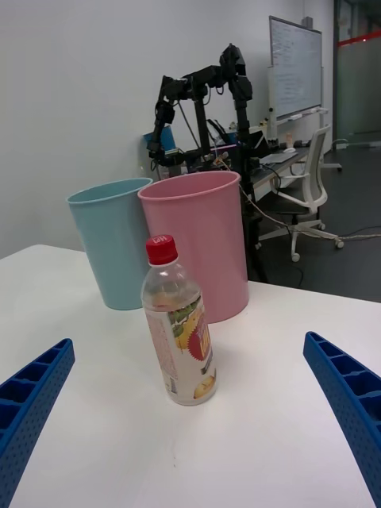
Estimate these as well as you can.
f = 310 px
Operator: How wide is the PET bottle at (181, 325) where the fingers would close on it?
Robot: My estimate is 64 mm.
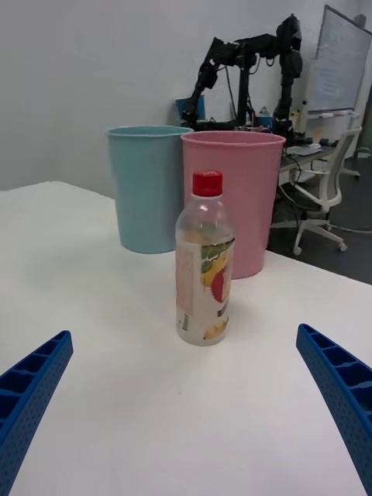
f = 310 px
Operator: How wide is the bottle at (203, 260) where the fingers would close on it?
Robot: My estimate is 65 mm.
